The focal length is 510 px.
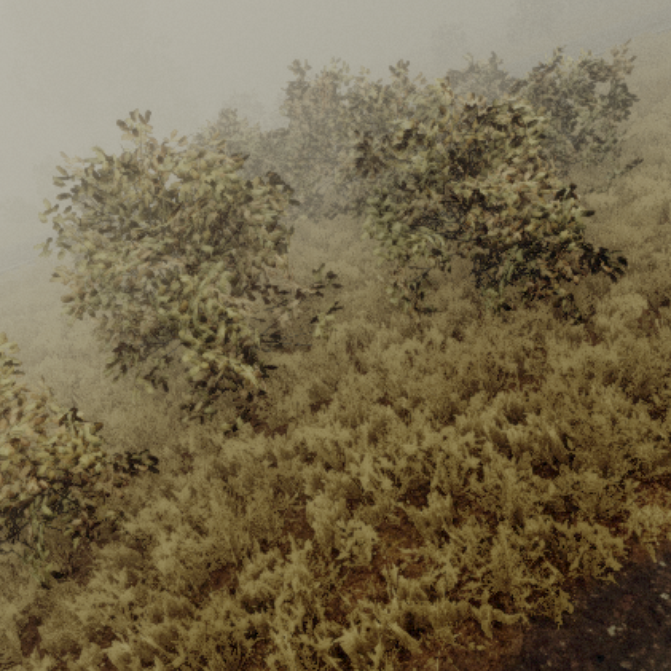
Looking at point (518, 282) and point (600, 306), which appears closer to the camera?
point (600, 306)

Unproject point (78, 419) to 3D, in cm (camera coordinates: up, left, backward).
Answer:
(-81, 250, -489)

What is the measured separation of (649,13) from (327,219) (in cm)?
2937

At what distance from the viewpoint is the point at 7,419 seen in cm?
492

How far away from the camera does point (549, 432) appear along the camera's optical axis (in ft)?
15.6

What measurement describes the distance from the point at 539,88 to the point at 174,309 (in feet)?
26.2

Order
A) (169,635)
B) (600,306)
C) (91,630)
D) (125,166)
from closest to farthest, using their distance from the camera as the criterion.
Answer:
(169,635) → (91,630) → (125,166) → (600,306)

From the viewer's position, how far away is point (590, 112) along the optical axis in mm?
9093

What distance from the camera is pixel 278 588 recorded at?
445 cm

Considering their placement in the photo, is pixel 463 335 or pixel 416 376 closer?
pixel 416 376

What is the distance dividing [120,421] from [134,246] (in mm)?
2363

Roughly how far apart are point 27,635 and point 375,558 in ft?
11.5

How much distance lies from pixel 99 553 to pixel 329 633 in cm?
267

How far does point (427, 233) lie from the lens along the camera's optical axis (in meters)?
6.35

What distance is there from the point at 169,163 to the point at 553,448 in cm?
522

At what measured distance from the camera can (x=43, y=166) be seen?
33.4m

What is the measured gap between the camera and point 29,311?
1427 cm

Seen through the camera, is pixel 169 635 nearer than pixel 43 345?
Yes

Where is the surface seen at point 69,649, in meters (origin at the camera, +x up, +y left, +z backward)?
(-2.87, 2.45, -4.71)

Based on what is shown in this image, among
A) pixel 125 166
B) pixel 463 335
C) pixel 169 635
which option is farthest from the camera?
pixel 463 335

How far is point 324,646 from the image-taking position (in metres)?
3.72
